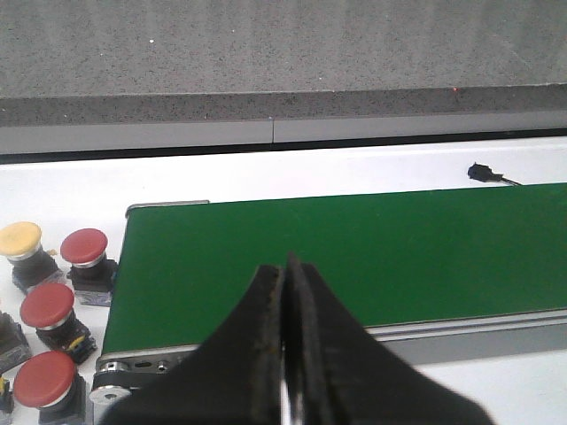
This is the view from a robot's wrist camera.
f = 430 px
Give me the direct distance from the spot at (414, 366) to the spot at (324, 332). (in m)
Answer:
Approximately 0.35m.
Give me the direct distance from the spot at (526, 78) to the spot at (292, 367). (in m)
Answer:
Approximately 0.62m.
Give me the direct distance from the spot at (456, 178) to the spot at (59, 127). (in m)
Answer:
Approximately 0.51m.
